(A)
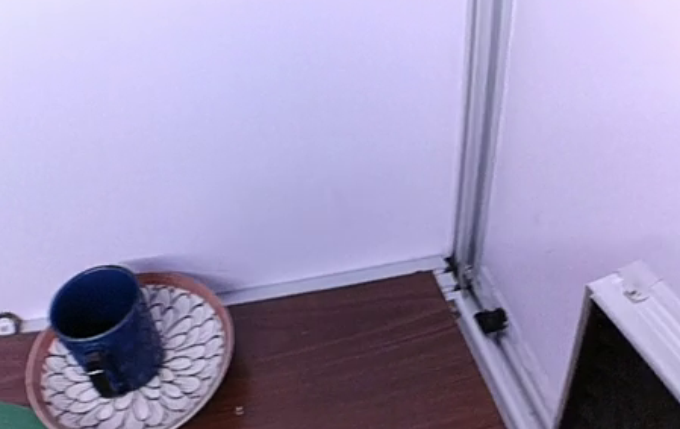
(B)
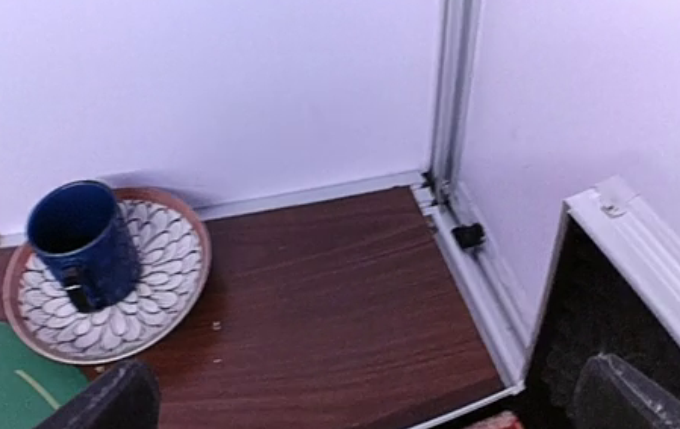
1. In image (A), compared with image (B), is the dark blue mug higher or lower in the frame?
Lower
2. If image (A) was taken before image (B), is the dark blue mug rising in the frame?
Yes
